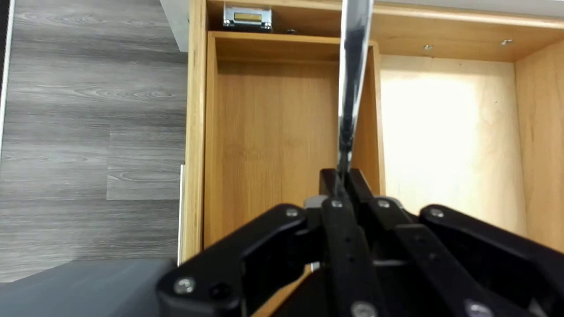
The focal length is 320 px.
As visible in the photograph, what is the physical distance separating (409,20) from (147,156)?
0.885m

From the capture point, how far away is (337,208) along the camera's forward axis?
0.407 ft

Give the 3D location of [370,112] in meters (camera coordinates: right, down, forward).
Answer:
(0.080, -0.043, 0.298)

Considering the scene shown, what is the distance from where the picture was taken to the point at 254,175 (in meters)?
0.315

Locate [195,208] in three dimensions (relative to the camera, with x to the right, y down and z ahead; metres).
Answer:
(-0.065, 0.036, 0.238)

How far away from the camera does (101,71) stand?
3.266 ft

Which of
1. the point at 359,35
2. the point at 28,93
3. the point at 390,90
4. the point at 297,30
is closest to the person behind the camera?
the point at 359,35

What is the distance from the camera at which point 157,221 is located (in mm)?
981

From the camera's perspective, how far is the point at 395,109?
0.357 m

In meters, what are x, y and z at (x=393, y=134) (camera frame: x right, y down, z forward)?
(0.120, -0.027, 0.354)

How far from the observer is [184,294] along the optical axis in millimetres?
82

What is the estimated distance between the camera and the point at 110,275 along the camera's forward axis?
2.478 feet

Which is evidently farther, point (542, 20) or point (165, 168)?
point (165, 168)

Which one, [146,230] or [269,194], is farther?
[146,230]

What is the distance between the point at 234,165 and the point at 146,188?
771mm

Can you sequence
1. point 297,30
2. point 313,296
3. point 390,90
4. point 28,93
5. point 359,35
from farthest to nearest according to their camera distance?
point 28,93 > point 390,90 > point 297,30 > point 359,35 > point 313,296

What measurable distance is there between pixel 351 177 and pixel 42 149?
108.9 cm

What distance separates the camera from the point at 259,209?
0.312 meters

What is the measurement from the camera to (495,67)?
382 mm

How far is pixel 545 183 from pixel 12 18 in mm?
1340

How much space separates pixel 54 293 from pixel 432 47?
73.0 centimetres

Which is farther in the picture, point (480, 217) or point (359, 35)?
point (480, 217)

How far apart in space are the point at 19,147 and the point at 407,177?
108.6cm
